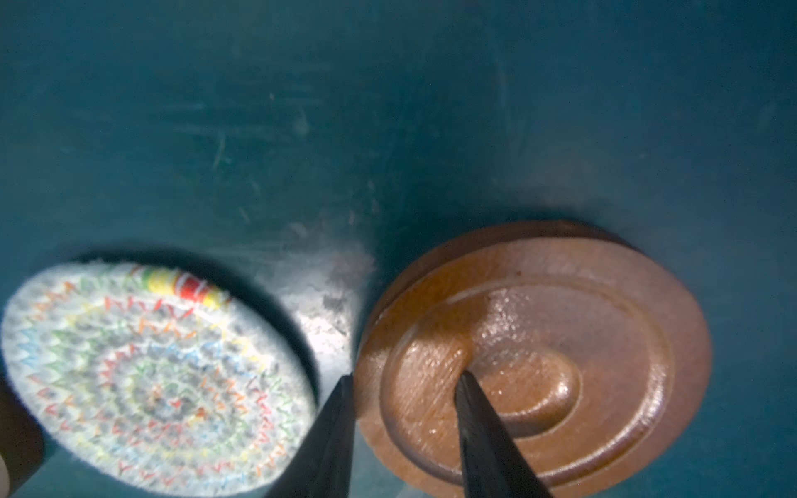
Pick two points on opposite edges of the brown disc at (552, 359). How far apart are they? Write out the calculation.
True span ≈ 10.3 cm
Edges: (358, 359), (710, 359)
Span in pixels = 710 - 358 = 352 px
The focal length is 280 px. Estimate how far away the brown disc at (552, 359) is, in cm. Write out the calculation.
Distance from the camera = focal length × true span / span in pixels = 280 × 10.3 / 352 = 8.2 cm
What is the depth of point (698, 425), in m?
0.105
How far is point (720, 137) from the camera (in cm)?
7.0
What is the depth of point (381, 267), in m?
0.086
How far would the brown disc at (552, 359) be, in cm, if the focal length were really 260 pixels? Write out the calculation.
Distance from the camera = focal length × true span / span in pixels = 260 × 10.3 / 352 = 7.6 cm
